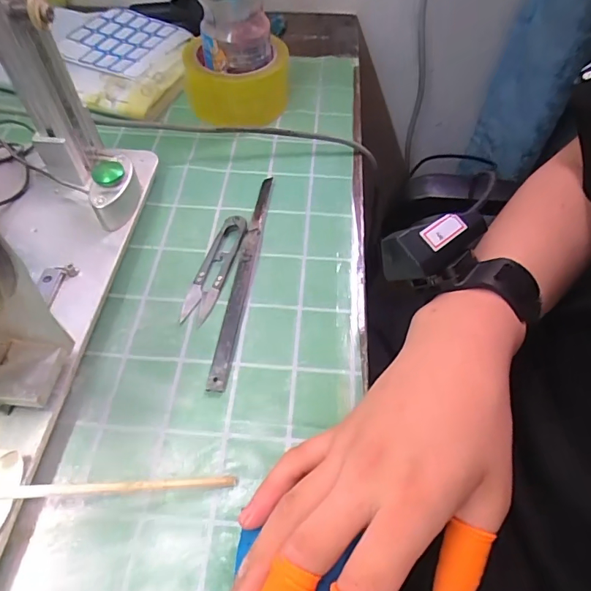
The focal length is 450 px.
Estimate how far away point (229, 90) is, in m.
0.427
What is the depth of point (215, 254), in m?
0.337
